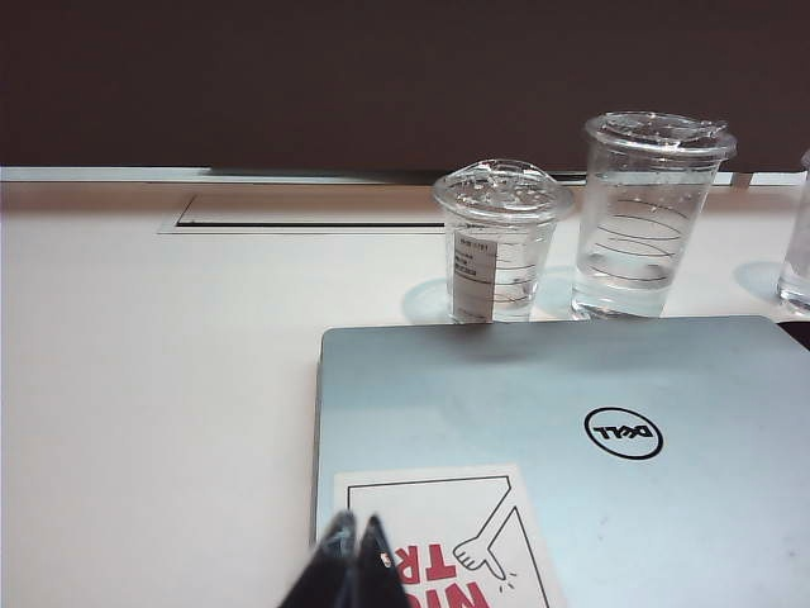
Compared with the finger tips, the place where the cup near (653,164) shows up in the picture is higher.
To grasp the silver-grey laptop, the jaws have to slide right.
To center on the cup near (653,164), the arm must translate right.
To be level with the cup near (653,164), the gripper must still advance 11.7 inches.
